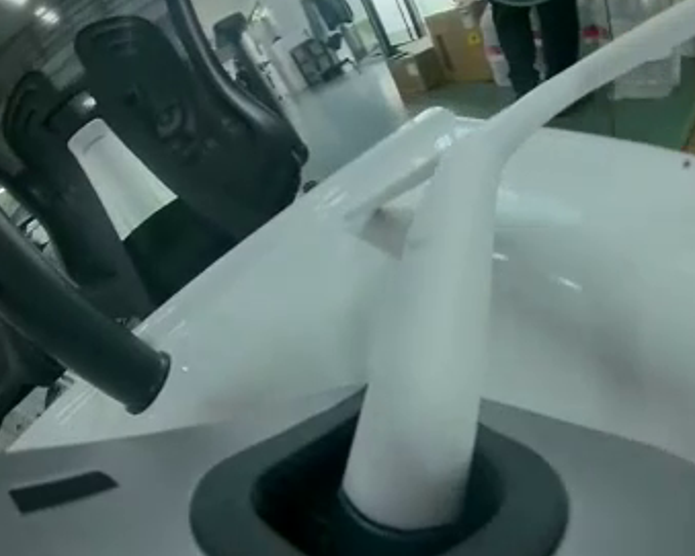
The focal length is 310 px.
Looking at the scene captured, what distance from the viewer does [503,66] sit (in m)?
1.300

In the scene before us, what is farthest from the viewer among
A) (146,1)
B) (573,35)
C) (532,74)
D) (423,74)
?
(423,74)

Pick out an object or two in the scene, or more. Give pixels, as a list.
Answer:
- squeegee [437,288]

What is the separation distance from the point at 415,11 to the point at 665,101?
301.6 centimetres

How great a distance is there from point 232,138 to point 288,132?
96 mm

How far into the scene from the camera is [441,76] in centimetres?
180.2

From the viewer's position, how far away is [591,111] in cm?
89.3

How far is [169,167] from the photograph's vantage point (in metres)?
0.387

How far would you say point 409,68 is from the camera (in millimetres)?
1817

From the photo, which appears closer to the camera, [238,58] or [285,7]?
[238,58]

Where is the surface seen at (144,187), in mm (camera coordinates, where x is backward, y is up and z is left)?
(-384, 115, 283)

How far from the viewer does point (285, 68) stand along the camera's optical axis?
462.4cm

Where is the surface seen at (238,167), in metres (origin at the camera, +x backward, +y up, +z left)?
(-0.464, 0.171, 0.176)

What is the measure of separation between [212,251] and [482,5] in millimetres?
1797

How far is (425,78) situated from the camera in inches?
70.68

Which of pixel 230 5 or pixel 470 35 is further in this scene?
pixel 230 5

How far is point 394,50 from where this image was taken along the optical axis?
3.331 m

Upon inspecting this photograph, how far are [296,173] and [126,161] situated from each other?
269 mm
